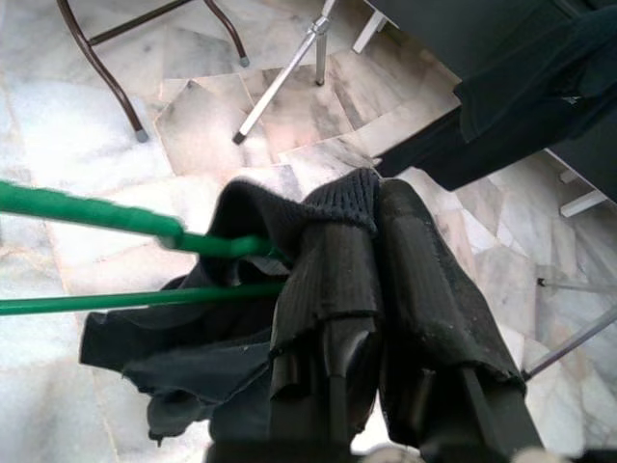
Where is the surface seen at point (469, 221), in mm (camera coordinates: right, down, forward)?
(526, -15, 1308)

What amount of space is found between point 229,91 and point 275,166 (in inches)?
10.28

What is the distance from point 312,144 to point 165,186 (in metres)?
0.447

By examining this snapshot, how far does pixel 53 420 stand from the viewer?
649 millimetres

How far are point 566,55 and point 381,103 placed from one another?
74.3 cm

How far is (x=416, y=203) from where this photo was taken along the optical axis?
0.081 meters

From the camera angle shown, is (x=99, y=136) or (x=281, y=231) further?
(x=99, y=136)

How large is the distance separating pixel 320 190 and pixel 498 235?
4.654 feet

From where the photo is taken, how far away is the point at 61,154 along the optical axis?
2.691ft

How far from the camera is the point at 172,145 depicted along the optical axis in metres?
0.937

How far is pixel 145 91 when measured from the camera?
97.0cm

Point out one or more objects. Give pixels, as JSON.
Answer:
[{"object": "green hanger", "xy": [117, 218]}]

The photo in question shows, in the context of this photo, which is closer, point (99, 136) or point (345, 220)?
point (345, 220)

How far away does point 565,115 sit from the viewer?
0.793 metres

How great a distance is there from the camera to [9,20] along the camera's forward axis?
917 millimetres

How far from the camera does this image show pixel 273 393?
7.3cm

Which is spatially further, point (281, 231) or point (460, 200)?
point (460, 200)

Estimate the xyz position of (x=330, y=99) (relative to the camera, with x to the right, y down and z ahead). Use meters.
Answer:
(0.059, -0.409, 1.266)
